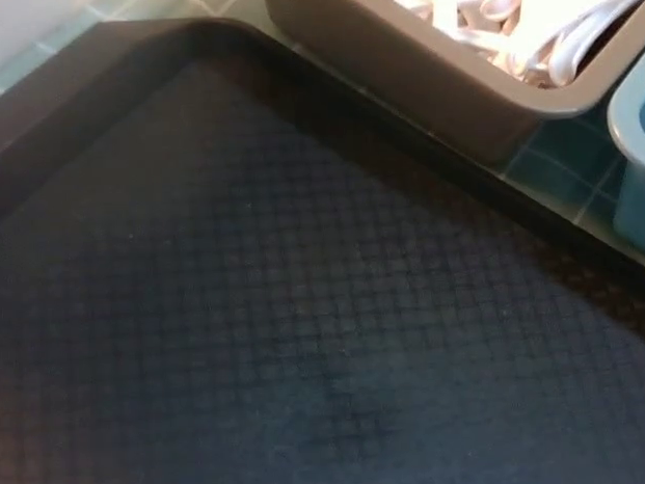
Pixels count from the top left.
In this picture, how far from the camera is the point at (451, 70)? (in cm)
~44.7 centimeters

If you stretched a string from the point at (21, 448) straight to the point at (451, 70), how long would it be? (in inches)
~10.1 inches

